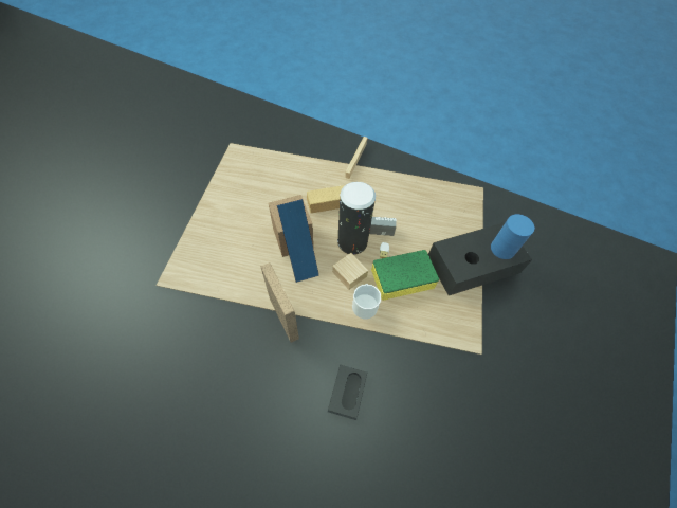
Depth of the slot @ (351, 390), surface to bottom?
1.0 centimetres
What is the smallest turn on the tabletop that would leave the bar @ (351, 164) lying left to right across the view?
69 degrees
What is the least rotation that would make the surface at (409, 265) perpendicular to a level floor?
90 degrees
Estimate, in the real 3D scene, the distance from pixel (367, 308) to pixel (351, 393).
12.2 centimetres
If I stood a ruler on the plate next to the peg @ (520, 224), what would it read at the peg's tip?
6.7 centimetres
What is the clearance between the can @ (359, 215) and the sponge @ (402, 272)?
3.5 centimetres
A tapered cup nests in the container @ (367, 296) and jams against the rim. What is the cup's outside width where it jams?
3.9 centimetres
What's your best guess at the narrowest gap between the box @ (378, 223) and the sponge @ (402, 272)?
5.6 centimetres
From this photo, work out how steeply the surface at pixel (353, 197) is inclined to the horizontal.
1 degree
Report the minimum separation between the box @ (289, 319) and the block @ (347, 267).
9.9 centimetres
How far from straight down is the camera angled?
32 degrees
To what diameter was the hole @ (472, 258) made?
2.3 centimetres
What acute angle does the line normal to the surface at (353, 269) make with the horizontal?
90 degrees
